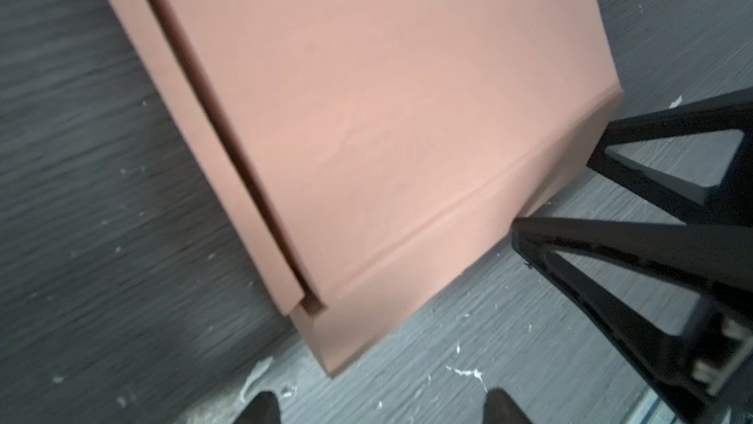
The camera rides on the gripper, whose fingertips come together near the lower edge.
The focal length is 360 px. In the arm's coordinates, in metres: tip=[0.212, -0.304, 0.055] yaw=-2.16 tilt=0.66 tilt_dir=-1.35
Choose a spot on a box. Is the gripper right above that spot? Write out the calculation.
Box: at (368, 98)
Where the gripper would land: (317, 354)
Error right in the picture ≈ -0.002 m
Error up in the picture ≈ 0.077 m
Picture right, in the arm's axes = (cos(yaw), sin(yaw)) = (cos(-2.16), sin(-2.16)) = (-0.556, -0.831)
Picture up, in the arm's axes = (-sin(yaw), cos(yaw)) = (0.831, -0.556)
Move = error right × picture right + error up × picture up = -0.002 × (-0.556, -0.831) + 0.077 × (0.831, -0.556) = (0.065, -0.041) m
Goal = tip + move = (0.212, -0.304) + (0.065, -0.041) = (0.277, -0.345) m
Length of the move = √(0.065² + (-0.041)²) = 0.077 m
Lined up (within 0.02 m)? 0.077 ≥ 0.02, so no
